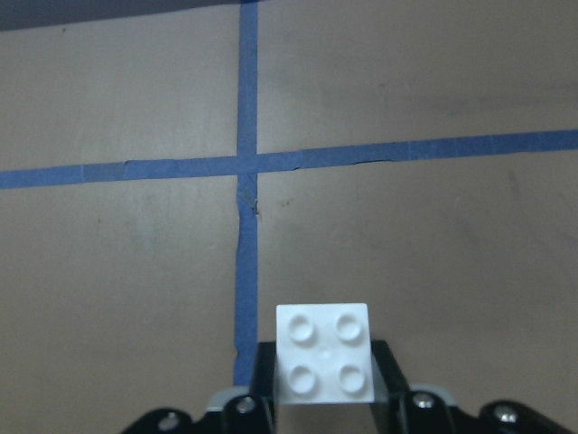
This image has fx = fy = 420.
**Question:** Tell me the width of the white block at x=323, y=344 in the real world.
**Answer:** Roughly 3.1 centimetres.

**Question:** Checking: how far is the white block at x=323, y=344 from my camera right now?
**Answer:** Estimated at 14.1 centimetres.

